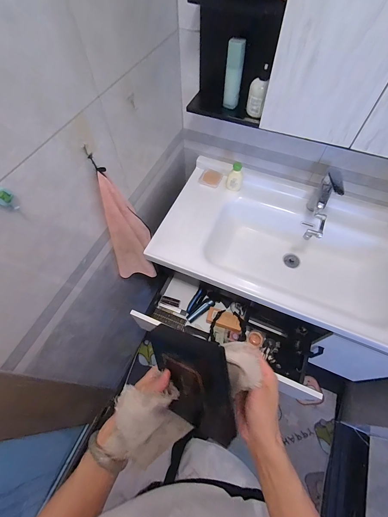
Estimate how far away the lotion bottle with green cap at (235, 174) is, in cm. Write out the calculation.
Endpoints: (238, 162), (232, 191)
Actual size ≈ 11.6 cm
Size in pixels = sqrt((238 - 232)^2 + (191 - 162)^2) = 30 px
Focal length ≈ 250 px
Distance = focal length * actual size / size in pixels = 250 * 11.6 / 30 = 96.7 cm
